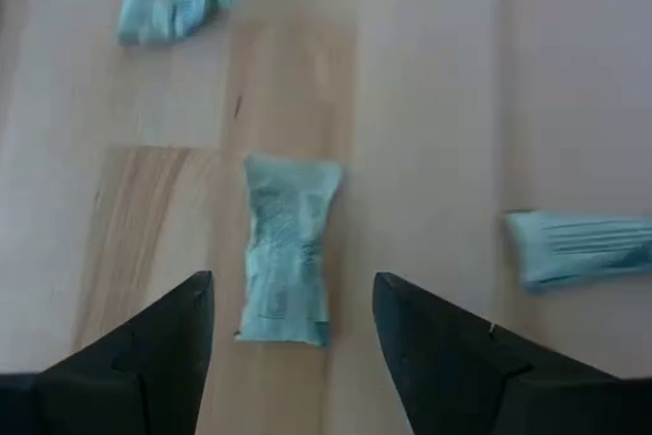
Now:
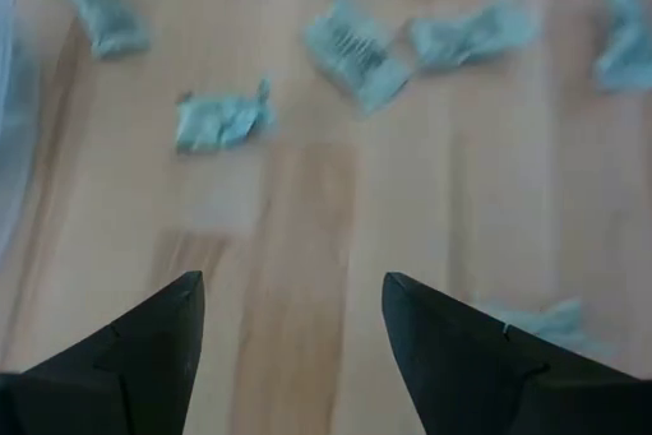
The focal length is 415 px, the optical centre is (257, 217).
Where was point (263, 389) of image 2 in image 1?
[236, 337]
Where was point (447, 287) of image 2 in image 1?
[490, 191]
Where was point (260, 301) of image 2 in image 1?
[231, 225]
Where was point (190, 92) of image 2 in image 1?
out of view
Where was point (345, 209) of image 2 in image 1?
[340, 97]
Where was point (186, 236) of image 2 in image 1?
[138, 151]
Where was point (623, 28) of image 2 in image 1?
out of view
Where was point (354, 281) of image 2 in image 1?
[354, 191]
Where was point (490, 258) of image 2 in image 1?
[556, 146]
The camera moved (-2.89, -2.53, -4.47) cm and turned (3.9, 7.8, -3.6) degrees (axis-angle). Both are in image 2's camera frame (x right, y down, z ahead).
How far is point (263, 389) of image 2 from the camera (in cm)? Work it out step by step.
Match in image 1: (236, 337)
Lens distortion: small
With the camera's turn undone = (236, 337) rotated by (-3.9, -7.8, 3.6) degrees = (169, 367)
Disparity in x = 169 - 263 = -94 px
Pixels from centre = 169 - 257 = -88 px
Depth = (focal length × move right - pixels from centre × move ahead) / disparity = (415 × (-2.89) - (-88) × (-4.47)) / (-94) = (-1199.35 - 393.36) / (-94) = -1592.71 / (-94) = 16.9 cm
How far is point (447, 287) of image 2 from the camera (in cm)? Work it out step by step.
Match in image 1: (490, 191)
Lens distortion: small
With the camera's turn undone = (490, 191) rotated by (-3.9, -7.8, 3.6) degrees = (421, 232)
Disparity in y = 232 - 287 = -55 px
Pixels from centre = 232 - 217 = 15 px
Depth = (focal length × move down - pixels from centre × move ahead) / disparity = (415 × (-2.53) - 15 × (-4.47)) / (-55) = (-1049.95 - (-67.05)) / (-55) = -982.9 / (-55) = 17.9 cm
